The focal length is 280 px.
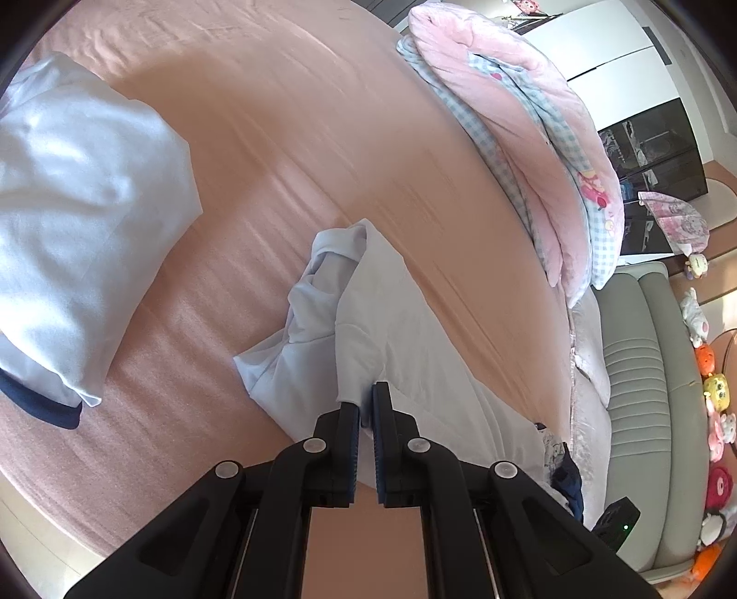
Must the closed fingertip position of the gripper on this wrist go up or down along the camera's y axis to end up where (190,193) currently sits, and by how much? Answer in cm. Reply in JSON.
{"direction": "up", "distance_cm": 9.5}

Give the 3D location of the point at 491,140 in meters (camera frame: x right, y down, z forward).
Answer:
(0.338, -0.466, 0.598)

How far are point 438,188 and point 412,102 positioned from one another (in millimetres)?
255

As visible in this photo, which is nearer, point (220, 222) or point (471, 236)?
point (220, 222)

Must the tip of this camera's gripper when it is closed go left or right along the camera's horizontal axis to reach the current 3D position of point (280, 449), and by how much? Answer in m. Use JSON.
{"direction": "left", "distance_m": 0.048}

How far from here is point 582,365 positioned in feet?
2.353

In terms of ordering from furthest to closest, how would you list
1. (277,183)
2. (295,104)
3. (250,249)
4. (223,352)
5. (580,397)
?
(580,397), (295,104), (277,183), (250,249), (223,352)

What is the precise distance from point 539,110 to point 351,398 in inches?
31.37

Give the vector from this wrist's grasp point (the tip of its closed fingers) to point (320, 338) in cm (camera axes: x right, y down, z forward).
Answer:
(-2.3, -2.2, 1.9)

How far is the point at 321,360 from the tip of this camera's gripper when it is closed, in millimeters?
30

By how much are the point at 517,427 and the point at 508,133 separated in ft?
2.092

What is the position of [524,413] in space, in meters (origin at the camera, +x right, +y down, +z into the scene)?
(0.247, 0.152, 0.370)

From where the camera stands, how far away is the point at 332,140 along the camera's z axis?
0.830ft

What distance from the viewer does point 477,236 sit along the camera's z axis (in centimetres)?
41.3

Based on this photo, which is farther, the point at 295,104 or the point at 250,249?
the point at 295,104

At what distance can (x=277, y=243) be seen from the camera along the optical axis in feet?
0.595

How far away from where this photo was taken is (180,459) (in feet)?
0.355

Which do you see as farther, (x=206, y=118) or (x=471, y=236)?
(x=471, y=236)

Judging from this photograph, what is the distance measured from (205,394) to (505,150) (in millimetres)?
779

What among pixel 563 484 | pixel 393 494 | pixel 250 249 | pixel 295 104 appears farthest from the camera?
pixel 563 484

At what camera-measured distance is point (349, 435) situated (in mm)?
87

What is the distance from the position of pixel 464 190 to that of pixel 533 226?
0.368 meters

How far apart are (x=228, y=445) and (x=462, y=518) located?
0.413 ft

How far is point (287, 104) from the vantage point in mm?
225

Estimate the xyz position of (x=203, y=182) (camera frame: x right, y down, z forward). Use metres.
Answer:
(-0.108, -0.089, 0.153)

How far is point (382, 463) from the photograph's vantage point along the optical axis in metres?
0.075

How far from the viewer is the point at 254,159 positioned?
18.4cm
